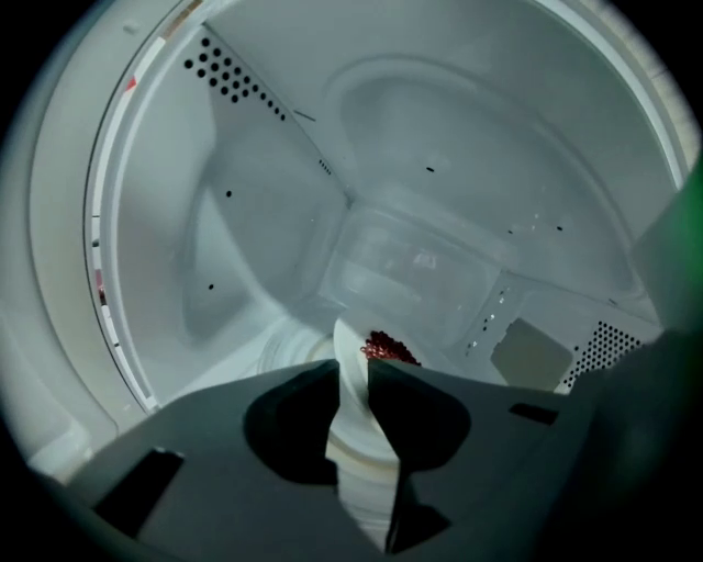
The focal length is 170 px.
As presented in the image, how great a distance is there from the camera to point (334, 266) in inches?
9.29

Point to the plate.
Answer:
(350,369)

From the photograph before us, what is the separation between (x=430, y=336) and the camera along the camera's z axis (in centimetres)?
24.2

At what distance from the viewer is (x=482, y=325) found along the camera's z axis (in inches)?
7.98
